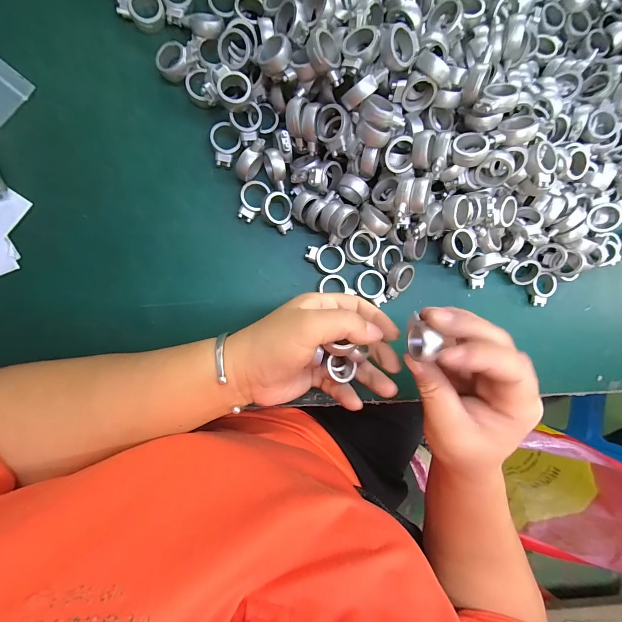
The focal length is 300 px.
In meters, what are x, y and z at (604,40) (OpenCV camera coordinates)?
(0.279, -0.257, 0.285)

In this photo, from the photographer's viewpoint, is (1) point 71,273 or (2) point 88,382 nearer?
(2) point 88,382

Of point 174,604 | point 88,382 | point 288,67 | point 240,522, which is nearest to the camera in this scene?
point 174,604

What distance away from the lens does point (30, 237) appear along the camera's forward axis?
9.31 inches

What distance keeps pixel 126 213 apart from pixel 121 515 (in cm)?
21.5

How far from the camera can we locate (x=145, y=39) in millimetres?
242

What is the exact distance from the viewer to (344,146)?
0.226m

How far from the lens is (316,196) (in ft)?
0.807

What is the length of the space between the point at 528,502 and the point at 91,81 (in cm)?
88.8

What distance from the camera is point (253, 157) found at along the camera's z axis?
23.6 centimetres

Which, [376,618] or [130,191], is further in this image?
[130,191]

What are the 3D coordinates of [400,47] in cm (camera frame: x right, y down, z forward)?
(6.5, -19.3, 22.0)

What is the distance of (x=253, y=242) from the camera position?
0.849 ft

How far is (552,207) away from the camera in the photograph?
26.7cm

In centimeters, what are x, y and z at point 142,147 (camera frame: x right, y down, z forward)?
(-13.9, -13.5, 24.7)

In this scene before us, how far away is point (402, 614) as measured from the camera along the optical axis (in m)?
0.164

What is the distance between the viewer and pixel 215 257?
25.7cm

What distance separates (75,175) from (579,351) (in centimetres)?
49.7

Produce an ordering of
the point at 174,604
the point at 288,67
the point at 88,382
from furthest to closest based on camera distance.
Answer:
1. the point at 288,67
2. the point at 88,382
3. the point at 174,604

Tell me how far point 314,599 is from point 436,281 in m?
0.250

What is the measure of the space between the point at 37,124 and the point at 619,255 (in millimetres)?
537

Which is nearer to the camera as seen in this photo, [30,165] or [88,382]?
[88,382]

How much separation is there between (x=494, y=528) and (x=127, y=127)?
16.78 inches
